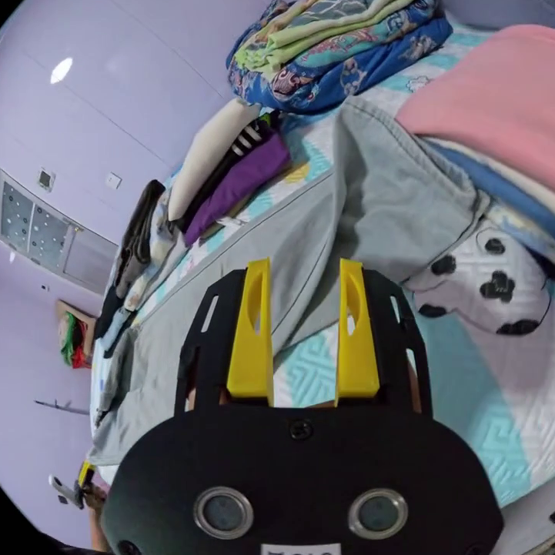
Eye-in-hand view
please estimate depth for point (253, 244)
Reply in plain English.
Its depth is about 366 millimeters.
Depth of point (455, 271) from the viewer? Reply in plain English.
About 166 millimeters.
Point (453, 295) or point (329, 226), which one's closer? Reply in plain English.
Pretty sure it's point (453, 295).
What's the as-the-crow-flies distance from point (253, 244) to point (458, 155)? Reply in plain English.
Approximately 313 millimeters.
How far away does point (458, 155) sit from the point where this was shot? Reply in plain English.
125 millimeters from the camera.
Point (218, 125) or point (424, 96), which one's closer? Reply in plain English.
Point (424, 96).
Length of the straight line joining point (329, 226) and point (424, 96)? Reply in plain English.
roughly 206 millimeters
